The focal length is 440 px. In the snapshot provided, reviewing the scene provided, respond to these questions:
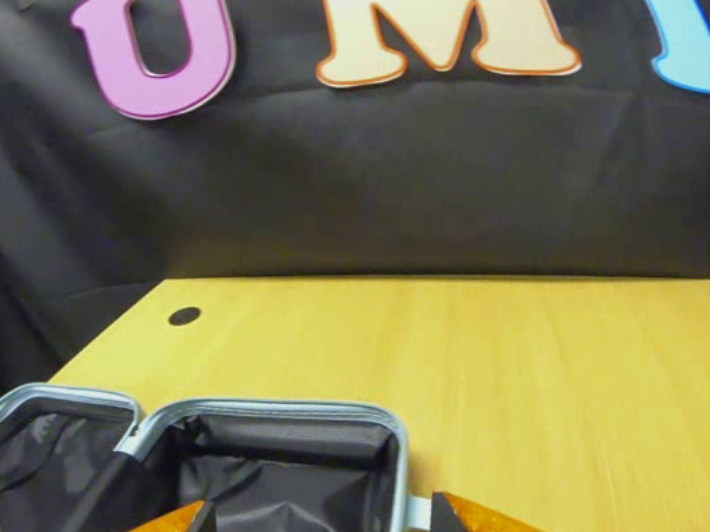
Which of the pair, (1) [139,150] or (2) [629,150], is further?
(1) [139,150]

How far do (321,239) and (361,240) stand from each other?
62 millimetres

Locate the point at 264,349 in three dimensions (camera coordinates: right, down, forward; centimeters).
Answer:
(-11.7, 12.3, 54.2)

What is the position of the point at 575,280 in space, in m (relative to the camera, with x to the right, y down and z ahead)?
(0.355, 0.016, 0.628)

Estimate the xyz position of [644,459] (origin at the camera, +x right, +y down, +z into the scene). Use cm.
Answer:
(28.3, 19.2, 30.0)

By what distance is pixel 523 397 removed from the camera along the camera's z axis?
0.41 metres

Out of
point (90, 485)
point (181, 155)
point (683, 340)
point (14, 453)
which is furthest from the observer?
point (181, 155)

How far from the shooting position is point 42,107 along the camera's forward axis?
58.7 cm

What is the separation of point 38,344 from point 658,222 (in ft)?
4.05

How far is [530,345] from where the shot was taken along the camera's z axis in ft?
1.62

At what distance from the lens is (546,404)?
39.6 centimetres

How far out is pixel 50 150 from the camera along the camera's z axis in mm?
626

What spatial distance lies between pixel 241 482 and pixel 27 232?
74.3cm

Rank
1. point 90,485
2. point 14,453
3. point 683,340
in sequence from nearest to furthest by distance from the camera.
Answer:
point 90,485 < point 14,453 < point 683,340

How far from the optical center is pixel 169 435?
329mm

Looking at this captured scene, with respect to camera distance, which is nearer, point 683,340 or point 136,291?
point 683,340

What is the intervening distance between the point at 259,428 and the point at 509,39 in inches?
24.60

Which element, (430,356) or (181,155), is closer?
(430,356)

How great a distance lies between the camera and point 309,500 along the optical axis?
0.958 ft

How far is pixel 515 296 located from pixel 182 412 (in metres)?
0.48

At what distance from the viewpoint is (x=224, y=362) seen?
1.704 ft

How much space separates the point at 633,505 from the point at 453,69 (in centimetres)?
60.6

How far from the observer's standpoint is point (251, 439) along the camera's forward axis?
0.33 meters
